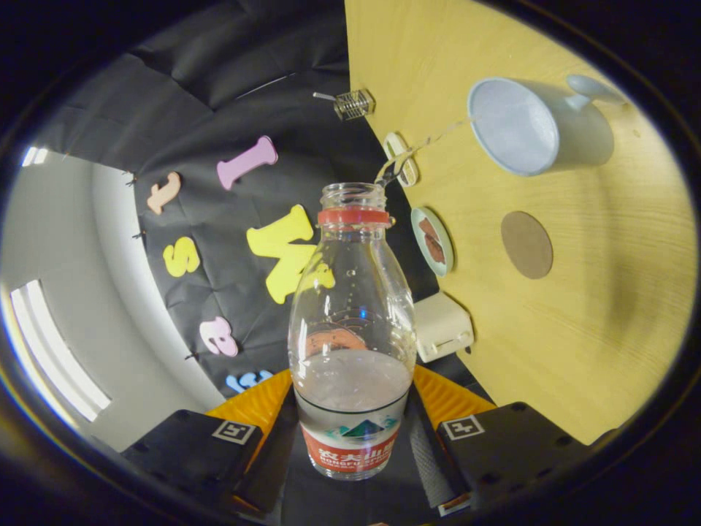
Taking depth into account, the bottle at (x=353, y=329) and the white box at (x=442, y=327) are 494 millimetres apart.
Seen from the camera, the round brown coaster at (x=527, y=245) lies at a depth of 261 millimetres.
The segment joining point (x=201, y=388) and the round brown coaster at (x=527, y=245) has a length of 1943 millimetres.
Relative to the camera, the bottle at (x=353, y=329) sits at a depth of 94 millimetres.
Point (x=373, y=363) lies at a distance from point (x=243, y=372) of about 1279 millimetres.
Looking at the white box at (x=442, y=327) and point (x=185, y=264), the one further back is point (x=185, y=264).
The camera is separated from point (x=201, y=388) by 1235 millimetres.
